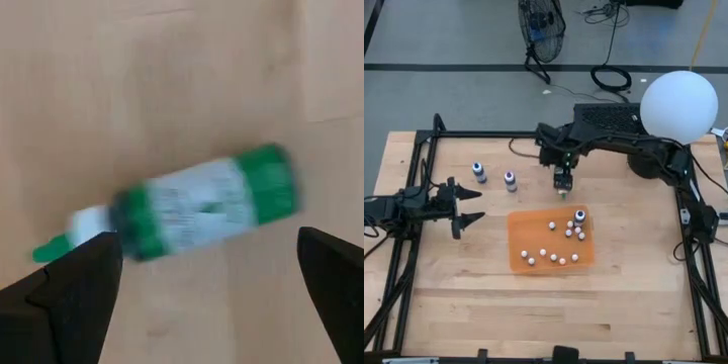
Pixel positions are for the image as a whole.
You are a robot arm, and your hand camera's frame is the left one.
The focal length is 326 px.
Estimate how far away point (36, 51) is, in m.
0.137
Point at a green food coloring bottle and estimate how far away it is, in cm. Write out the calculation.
Location: (188, 210)
Opposite edges: (152, 178), (175, 254)
Apparent size = sqrt((175 - 152)**2 + (254 - 178)**2) = 79 px
Physical size ~ 3.2 cm
Distance from the camera = focal length * physical size / apparent size = 326 * 3.2 / 79 = 13.2 cm
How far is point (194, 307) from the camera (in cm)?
17.5
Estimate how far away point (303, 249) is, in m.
0.102
